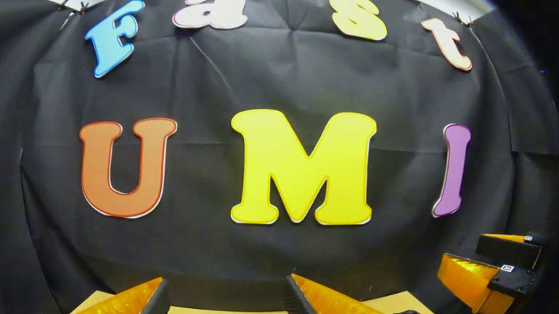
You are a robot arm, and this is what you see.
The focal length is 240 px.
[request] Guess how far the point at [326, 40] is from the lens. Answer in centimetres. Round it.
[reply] It's 53cm away.
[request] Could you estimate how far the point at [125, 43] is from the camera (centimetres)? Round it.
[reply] I'd estimate 48cm.
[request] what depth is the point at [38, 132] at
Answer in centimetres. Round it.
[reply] Estimated at 40cm.
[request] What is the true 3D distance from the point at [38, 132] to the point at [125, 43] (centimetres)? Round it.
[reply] That's roughly 40cm.
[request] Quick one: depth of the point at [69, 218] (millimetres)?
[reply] Its depth is about 394mm.
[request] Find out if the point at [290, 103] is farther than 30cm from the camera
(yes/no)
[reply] Yes.
